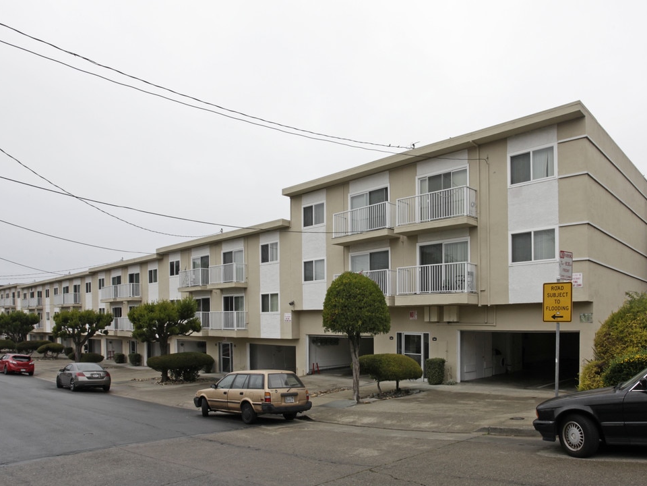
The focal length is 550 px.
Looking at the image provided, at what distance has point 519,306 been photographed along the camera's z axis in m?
18.4

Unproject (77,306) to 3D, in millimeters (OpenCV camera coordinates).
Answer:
(-24548, 6304, 55879)

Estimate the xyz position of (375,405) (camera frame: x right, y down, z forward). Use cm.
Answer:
(160, 494, 1674)

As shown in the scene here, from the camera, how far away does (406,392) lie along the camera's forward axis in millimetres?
18828

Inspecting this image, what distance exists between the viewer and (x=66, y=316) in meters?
40.6

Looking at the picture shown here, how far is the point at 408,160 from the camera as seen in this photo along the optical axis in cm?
2170

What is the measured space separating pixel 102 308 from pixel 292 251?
2668cm

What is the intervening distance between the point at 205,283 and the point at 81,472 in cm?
2515

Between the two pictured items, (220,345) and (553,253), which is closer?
(553,253)

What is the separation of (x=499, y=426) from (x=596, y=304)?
7598mm

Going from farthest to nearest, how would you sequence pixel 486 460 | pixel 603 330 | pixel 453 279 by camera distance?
pixel 453 279 → pixel 603 330 → pixel 486 460

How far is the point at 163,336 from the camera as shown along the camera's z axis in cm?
2940

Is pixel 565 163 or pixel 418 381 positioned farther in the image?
pixel 418 381

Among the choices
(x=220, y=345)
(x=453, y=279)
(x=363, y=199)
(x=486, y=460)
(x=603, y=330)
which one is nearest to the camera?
(x=486, y=460)

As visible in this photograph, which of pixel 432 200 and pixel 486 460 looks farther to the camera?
pixel 432 200

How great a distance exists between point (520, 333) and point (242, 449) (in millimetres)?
18207

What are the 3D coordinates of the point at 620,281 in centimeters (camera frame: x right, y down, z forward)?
(1056, 138, 1926)

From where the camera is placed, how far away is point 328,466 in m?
9.12

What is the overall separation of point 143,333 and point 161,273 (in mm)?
11762

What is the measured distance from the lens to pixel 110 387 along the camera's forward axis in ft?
92.9

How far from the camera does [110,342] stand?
5119cm

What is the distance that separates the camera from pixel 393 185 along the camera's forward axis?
22687mm

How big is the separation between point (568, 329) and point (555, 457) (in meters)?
9.36
